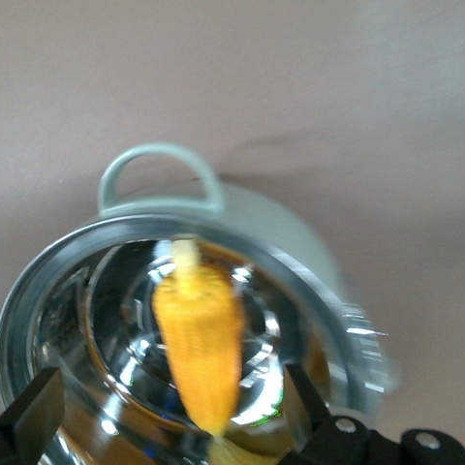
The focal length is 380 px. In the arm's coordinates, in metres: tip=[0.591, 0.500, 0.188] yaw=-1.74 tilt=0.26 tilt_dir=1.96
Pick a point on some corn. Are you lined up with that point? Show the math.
Corn: at (199, 312)
Going straight down, the gripper lands at: (212, 289)
Gap right in the picture ≈ -0.008 m
Gap up in the picture ≈ -0.016 m
Picture right, in the arm's axes = (cos(yaw), sin(yaw)) = (cos(-1.74), sin(-1.74)) = (-0.168, -0.986)
Picture up, in the arm's axes = (-sin(yaw), cos(yaw)) = (0.986, -0.168)
Move = gap right × picture right + gap up × picture up = -0.008 × (-0.168, -0.986) + (-0.016) × (0.986, -0.168) = (-0.014, 0.011) m
New position = tip + move = (0.591, 0.500) + (-0.014, 0.011) = (0.577, 0.511) m
Distance to move = √((-0.014)² + 0.011²) = 0.018 m
Lined up (within 0.02 m)? 0.018 < 0.02, so yes
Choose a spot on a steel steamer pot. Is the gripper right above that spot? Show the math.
Steel steamer pot: at (77, 312)
Going straight down, the gripper lands at: (212, 289)
Gap right in the picture ≈ -0.116 m
Gap up in the picture ≈ -0.038 m
Picture right, in the arm's axes = (cos(yaw), sin(yaw)) = (cos(-1.74), sin(-1.74)) = (-0.168, -0.986)
Picture up, in the arm's axes = (-sin(yaw), cos(yaw)) = (0.986, -0.168)
Move = gap right × picture right + gap up × picture up = -0.116 × (-0.168, -0.986) + (-0.038) × (0.986, -0.168) = (-0.018, 0.121) m
New position = tip + move = (0.591, 0.500) + (-0.018, 0.121) = (0.573, 0.621) m
Distance to move = √((-0.018)² + 0.121²) = 0.122 m
Lined up (within 0.02 m)? 0.122 ≥ 0.02, so no
